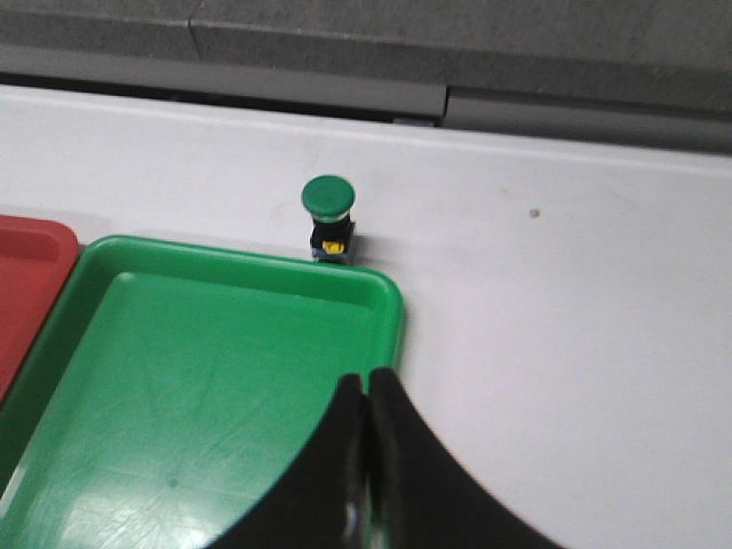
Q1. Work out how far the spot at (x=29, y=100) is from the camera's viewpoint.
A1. about 23 inches

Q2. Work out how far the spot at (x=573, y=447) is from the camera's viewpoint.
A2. about 15 inches

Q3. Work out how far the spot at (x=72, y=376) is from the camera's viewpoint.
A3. about 16 inches

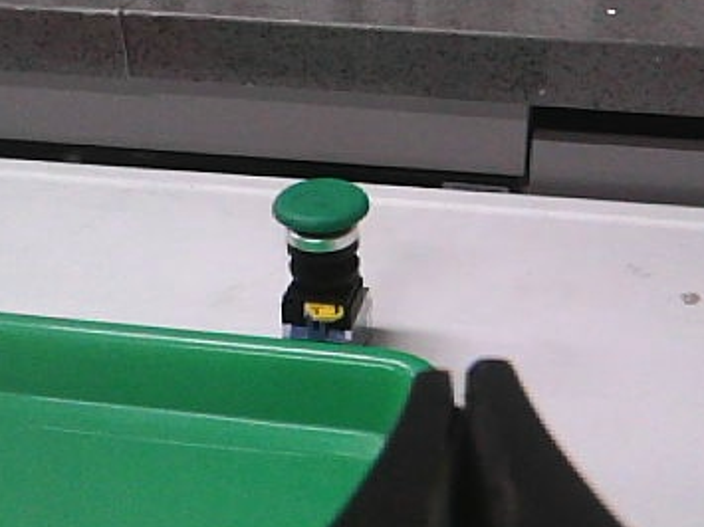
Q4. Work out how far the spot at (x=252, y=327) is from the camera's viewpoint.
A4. about 18 inches

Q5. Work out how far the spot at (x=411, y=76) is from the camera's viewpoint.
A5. about 20 inches

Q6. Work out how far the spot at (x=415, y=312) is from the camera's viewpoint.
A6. about 18 inches

